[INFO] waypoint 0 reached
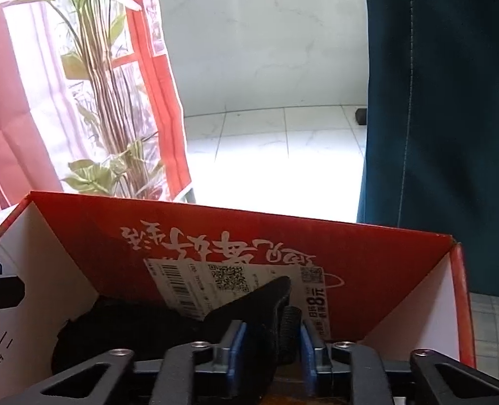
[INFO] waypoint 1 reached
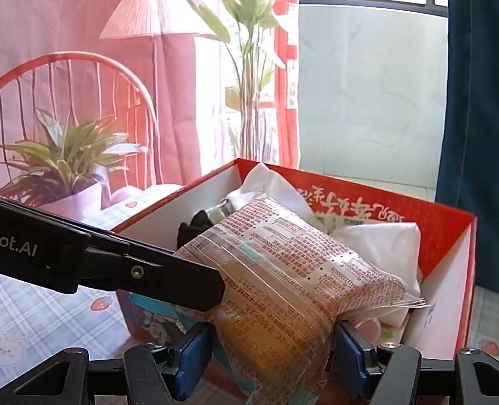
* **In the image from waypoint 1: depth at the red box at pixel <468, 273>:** 25.2 cm
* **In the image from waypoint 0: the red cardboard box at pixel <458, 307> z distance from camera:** 14.3 cm
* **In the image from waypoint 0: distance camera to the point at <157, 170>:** 86.5 cm
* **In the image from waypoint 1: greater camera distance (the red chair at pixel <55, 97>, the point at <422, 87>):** the point at <422, 87>
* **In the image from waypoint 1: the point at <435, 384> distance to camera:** 7.8 cm
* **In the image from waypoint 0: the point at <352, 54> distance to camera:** 165.7 cm
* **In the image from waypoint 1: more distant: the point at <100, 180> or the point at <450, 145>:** the point at <100, 180>
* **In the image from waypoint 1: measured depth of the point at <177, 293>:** 13.1 cm
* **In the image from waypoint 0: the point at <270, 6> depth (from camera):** 155.7 cm
